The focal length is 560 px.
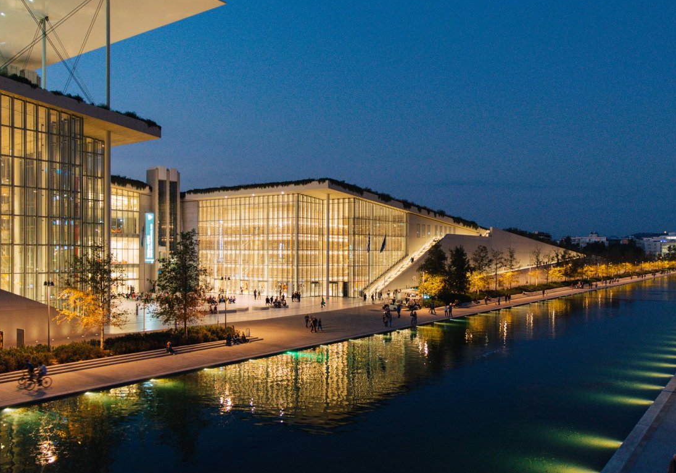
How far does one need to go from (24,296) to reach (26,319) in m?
2.51

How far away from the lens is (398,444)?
55.6 ft

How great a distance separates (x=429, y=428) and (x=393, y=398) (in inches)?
150

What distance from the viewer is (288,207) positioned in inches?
2569

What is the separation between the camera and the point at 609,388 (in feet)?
79.1

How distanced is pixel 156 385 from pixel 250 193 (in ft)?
149

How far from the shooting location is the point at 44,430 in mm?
17771

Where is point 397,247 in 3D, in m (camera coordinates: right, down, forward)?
(7.86, 1.48, 73.59)

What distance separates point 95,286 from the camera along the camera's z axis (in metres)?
29.9

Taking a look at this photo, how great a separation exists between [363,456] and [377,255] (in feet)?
179

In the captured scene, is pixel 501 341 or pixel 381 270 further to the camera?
pixel 381 270

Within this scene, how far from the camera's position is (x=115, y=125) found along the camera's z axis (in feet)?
127

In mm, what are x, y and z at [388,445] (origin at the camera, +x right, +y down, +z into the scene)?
(1499, 6224, 16831)

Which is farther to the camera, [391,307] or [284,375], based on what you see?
[391,307]

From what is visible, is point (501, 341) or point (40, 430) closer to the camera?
point (40, 430)

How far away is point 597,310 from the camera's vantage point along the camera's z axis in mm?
54990

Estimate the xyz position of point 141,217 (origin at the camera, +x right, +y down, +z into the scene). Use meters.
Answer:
(-23.16, -2.31, 65.30)

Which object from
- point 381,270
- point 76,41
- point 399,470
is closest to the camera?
point 399,470

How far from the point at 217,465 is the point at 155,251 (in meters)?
46.2

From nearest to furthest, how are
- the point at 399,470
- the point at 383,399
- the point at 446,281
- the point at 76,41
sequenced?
the point at 399,470, the point at 383,399, the point at 76,41, the point at 446,281

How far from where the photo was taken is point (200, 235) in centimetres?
7373

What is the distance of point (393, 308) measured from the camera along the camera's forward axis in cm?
5199

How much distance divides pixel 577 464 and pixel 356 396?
909 centimetres
